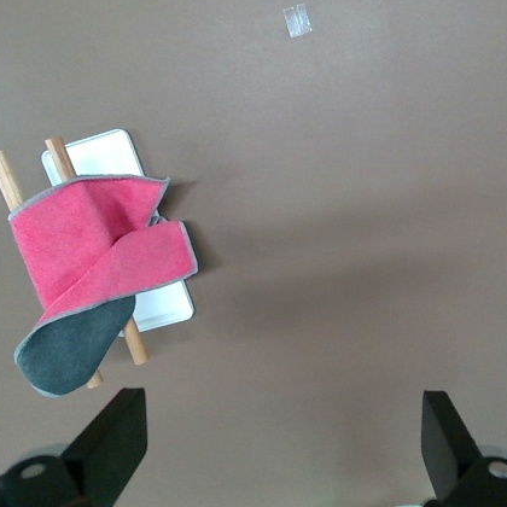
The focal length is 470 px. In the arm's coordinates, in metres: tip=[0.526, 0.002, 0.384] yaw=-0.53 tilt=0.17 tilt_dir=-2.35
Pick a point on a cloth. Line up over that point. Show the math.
Cloth: at (91, 246)
Going straight down, the gripper lands at: (321, 191)
Offset right in the image ~ -0.218 m
Offset up in the image ~ -0.030 m
Image right, in the arm's axes = (cos(yaw), sin(yaw)) = (cos(-0.53), sin(-0.53)) = (0.863, -0.506)
Image up, in the arm's axes = (-sin(yaw), cos(yaw)) = (0.506, 0.863)
Move = offset right * image right + offset up * image up = -0.218 * (0.863, -0.506) + (-0.030) * (0.506, 0.863) = (-0.203, 0.084) m
New position = tip + move = (0.526, 0.002) + (-0.203, 0.084) = (0.323, 0.086) m
Distance to move = sqrt((-0.203)**2 + 0.084**2) = 0.220 m
Lined up before moving (within 0.02 m)? 0.220 >= 0.02, so no
